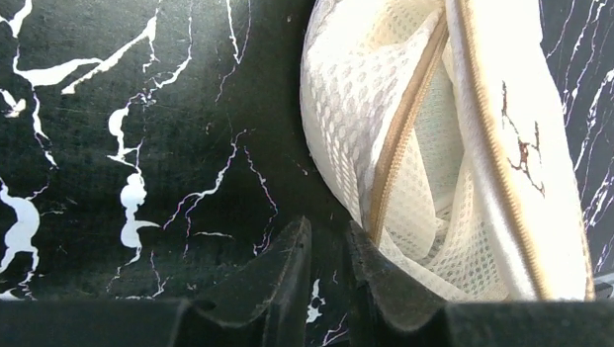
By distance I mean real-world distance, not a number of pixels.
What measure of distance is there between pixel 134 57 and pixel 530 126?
0.416 feet

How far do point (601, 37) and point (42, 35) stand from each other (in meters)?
0.35

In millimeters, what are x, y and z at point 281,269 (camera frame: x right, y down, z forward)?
(-6, 22, 97)

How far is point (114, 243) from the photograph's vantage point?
0.16 metres

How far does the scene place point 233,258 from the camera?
0.19 metres

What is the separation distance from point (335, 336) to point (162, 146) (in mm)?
151

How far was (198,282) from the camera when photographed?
0.596 feet

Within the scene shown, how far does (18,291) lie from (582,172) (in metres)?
0.41

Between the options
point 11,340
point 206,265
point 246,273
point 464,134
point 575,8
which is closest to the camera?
point 11,340

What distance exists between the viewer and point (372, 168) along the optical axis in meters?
0.13

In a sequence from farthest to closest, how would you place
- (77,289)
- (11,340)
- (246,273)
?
(77,289) > (246,273) > (11,340)

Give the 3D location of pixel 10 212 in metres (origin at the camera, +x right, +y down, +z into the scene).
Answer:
(-0.092, 0.012, 0.136)

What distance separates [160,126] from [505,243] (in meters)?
0.12

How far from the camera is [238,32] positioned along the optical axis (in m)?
0.16

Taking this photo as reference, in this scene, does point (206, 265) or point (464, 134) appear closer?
point (464, 134)

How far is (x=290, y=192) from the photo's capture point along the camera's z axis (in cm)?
19.3

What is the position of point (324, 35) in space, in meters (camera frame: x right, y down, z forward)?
(0.006, -0.049, 0.150)

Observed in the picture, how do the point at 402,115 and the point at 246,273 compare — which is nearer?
the point at 246,273

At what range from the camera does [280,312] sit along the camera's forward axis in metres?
0.08

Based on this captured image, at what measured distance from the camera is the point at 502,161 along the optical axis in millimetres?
113

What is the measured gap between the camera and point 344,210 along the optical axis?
215 mm

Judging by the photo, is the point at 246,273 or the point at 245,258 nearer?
the point at 246,273
